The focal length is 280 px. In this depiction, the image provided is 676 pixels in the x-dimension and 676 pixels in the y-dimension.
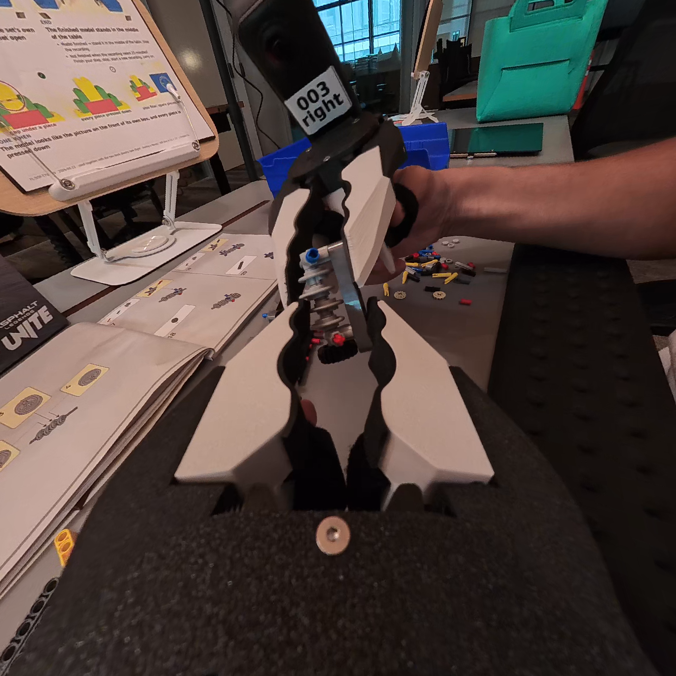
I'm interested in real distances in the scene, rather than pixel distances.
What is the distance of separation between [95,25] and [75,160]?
0.635 feet

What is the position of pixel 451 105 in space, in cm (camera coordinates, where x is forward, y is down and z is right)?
(219.8, -180.5, 88.3)

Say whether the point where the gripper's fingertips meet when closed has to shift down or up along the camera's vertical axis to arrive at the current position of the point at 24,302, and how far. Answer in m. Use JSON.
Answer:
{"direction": "up", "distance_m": 0.025}

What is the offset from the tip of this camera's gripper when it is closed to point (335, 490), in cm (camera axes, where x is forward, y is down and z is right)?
(2.4, 11.0, -0.2)

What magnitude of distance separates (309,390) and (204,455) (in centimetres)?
16.9

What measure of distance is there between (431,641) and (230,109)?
943 millimetres

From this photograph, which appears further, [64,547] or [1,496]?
[1,496]

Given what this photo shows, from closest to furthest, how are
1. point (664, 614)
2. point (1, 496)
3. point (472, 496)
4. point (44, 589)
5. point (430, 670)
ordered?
point (430, 670) → point (472, 496) → point (664, 614) → point (44, 589) → point (1, 496)

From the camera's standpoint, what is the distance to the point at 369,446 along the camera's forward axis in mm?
184

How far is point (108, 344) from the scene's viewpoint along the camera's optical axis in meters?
0.30

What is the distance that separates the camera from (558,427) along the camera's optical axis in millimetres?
165

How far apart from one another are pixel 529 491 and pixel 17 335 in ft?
1.54

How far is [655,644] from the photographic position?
10.3cm

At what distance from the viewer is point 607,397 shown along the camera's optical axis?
0.574 feet

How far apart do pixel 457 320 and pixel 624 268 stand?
0.16m

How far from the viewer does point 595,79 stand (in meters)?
3.32

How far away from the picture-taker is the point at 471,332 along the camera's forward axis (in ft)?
0.85

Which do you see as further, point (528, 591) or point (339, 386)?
point (339, 386)

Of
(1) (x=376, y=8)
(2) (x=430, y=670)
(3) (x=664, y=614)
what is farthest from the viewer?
(1) (x=376, y=8)

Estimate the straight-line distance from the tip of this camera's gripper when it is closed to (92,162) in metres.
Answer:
0.42

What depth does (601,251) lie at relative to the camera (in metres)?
0.27

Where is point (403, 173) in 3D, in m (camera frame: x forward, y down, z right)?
(0.226, -0.131, 0.052)

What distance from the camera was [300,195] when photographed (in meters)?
0.19

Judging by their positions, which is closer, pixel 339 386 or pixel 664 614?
pixel 664 614

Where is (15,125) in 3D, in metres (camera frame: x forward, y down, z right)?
(0.310, -0.232, -0.352)

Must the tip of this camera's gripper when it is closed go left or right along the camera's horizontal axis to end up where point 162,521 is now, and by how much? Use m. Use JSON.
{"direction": "left", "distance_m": 0.034}

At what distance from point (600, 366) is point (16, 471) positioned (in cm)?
42.1
